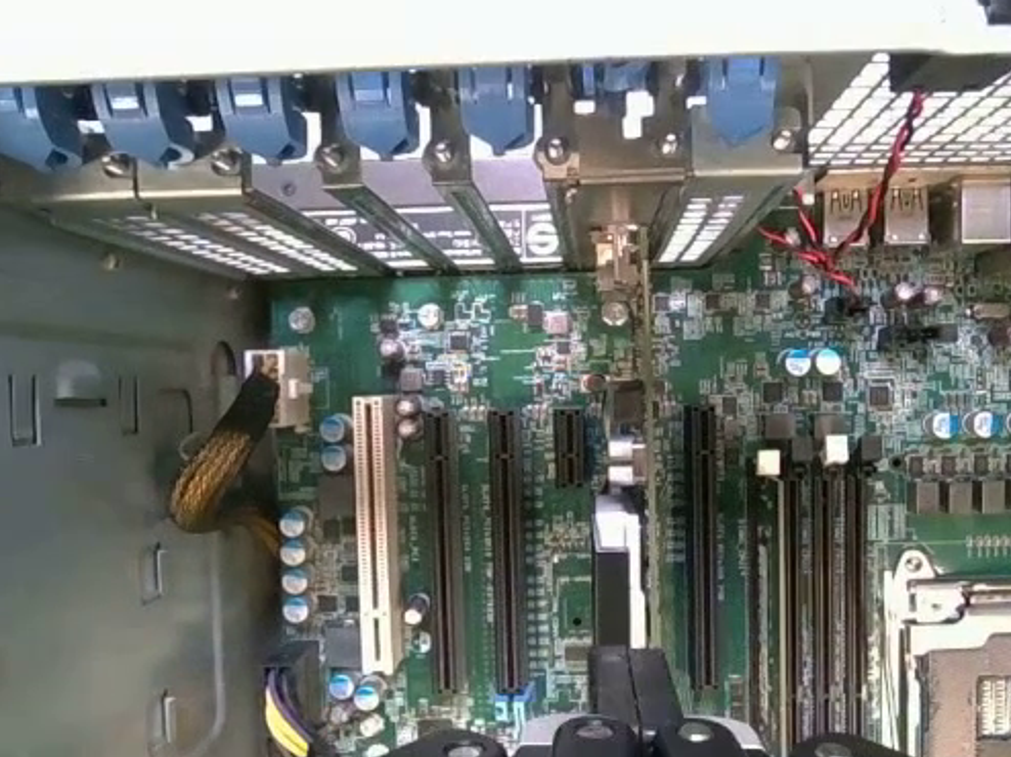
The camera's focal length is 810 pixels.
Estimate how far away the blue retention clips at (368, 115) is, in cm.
13.1
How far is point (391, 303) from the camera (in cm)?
25.6
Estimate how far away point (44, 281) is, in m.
0.163
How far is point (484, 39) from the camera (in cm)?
10.4
